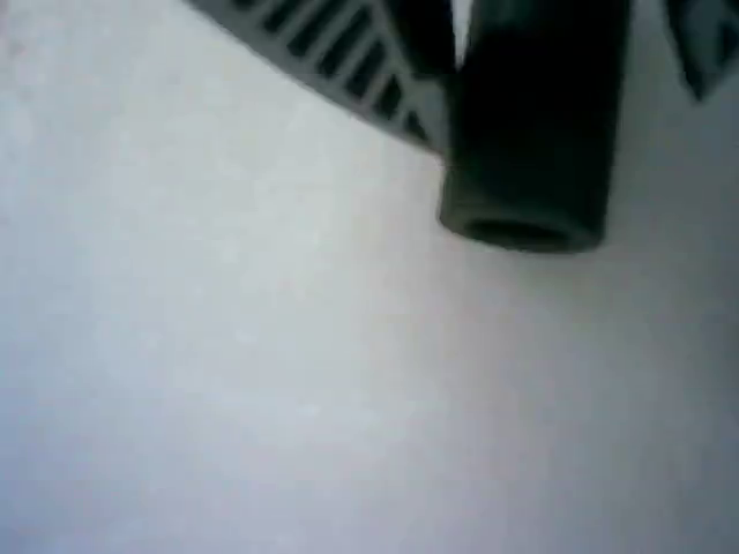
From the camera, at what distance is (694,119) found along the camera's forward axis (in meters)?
0.144

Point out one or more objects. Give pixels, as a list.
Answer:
- black held sleeve (525,173)

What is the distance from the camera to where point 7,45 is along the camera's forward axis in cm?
15.7

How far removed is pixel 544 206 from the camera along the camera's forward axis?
0.302ft

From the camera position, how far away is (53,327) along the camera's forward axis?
0.170 m

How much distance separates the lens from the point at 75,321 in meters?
0.169

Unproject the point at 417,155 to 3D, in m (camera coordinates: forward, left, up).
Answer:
(0.152, -0.010, 0.036)

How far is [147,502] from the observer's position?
175 mm

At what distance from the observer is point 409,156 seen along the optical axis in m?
0.152

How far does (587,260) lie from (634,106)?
4.4cm

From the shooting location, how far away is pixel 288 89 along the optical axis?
0.152 metres

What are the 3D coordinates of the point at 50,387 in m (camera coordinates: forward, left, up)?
(0.173, 0.110, -0.036)

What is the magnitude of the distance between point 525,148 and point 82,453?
6.76 inches
